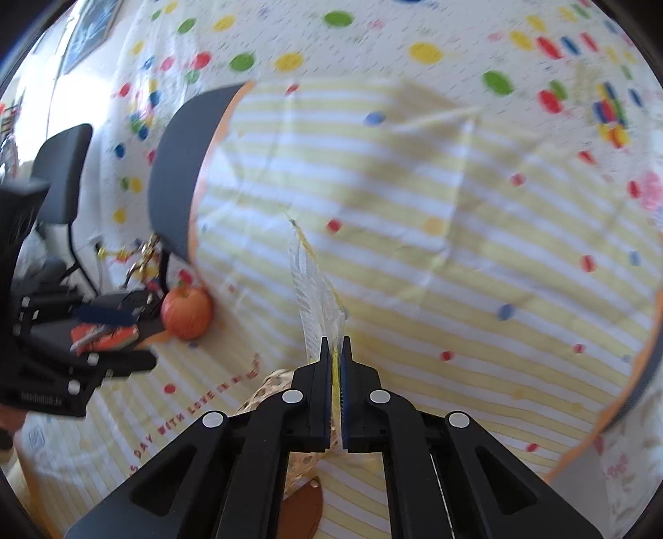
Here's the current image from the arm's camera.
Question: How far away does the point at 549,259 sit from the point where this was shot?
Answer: 15.2 cm, roughly.

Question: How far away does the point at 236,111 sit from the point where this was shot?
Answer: 24.7 cm, roughly.

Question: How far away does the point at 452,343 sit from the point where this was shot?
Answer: 18.9 cm, roughly.

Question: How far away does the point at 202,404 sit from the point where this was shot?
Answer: 22.8 cm, roughly.

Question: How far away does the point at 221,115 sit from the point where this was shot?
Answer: 25.8 cm, roughly.

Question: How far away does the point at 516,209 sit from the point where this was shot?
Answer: 15.7 cm, roughly.

